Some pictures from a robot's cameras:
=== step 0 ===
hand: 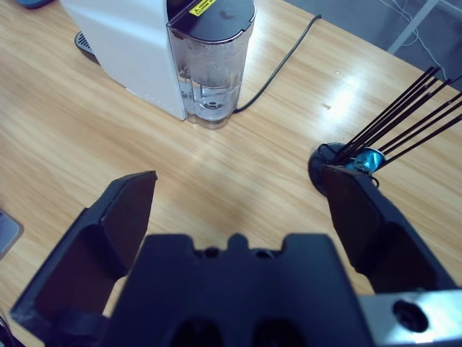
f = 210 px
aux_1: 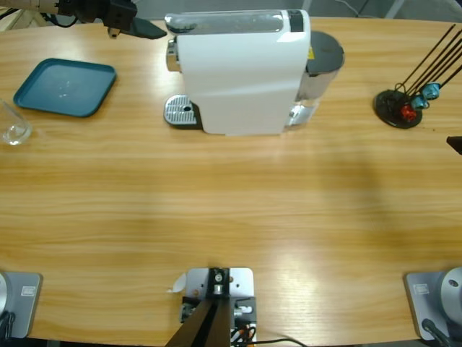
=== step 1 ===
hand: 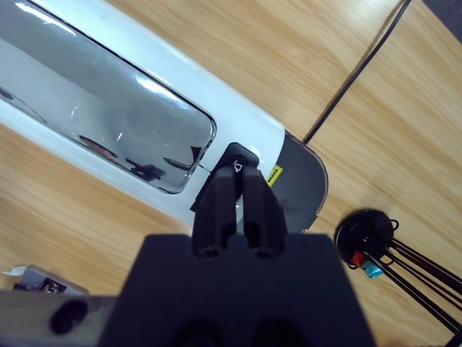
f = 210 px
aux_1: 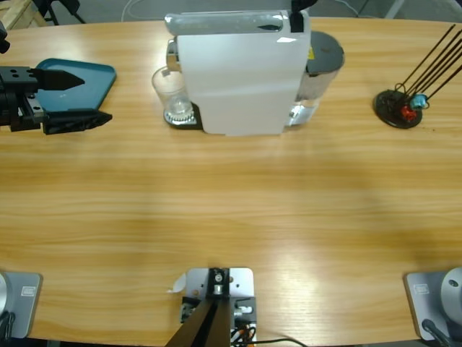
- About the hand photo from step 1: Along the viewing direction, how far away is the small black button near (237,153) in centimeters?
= 12.0
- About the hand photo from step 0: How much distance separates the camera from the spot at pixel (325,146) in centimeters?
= 37.1
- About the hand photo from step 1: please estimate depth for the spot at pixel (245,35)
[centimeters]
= 30.4
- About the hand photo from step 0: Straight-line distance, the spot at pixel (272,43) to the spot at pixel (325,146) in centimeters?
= 26.8
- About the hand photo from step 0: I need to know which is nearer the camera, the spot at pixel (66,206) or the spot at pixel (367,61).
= spot at pixel (66,206)
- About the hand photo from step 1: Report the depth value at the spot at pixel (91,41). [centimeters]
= 10.4
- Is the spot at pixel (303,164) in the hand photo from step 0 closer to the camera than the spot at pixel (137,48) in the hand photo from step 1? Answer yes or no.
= no
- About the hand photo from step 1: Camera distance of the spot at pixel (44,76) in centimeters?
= 10.3
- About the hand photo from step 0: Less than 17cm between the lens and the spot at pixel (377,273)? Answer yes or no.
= yes
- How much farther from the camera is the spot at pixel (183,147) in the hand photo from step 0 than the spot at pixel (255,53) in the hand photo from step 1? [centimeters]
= 5.3
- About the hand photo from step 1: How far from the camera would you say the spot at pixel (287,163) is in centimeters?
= 17.7
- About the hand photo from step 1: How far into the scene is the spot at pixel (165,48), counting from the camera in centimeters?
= 11.8
